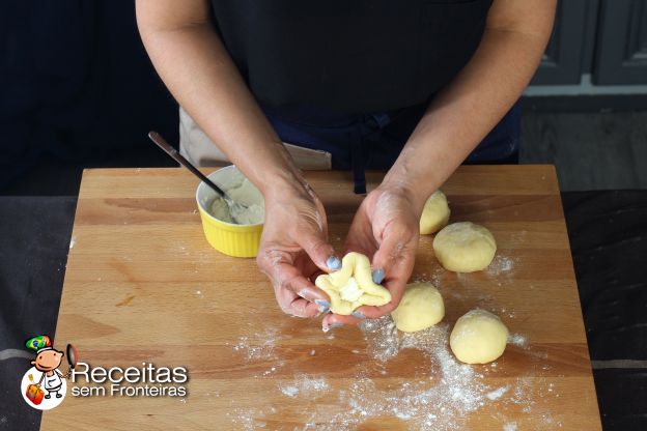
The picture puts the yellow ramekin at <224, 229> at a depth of 5.0 ft.
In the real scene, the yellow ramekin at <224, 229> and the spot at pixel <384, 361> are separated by 0.8 ft, point to point.
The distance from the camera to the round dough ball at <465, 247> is 4.9 ft.
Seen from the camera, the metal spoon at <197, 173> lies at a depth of 5.1 ft.
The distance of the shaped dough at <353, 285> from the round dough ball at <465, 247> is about 0.5 ft.
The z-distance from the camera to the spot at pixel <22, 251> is 5.6 ft.
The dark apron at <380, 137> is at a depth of 5.4 ft.
